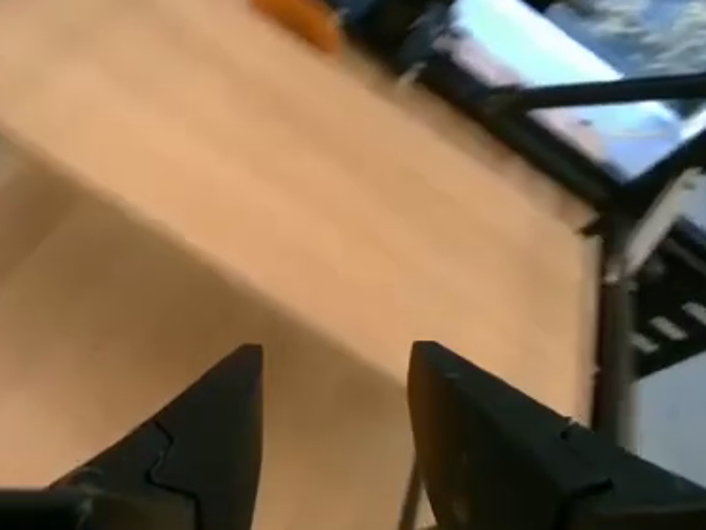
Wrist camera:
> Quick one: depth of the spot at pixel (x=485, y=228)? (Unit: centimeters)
Close to 40.8cm.
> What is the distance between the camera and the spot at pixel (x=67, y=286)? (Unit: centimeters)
The spot at pixel (x=67, y=286) sits about 38.4cm away.
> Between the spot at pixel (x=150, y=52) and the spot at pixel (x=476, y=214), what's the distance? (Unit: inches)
About 8.8in.
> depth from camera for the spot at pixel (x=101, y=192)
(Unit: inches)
That's 10.6in.
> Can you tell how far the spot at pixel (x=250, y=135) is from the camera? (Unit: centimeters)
The depth is 33.7cm.
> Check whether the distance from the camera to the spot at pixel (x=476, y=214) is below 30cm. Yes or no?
no
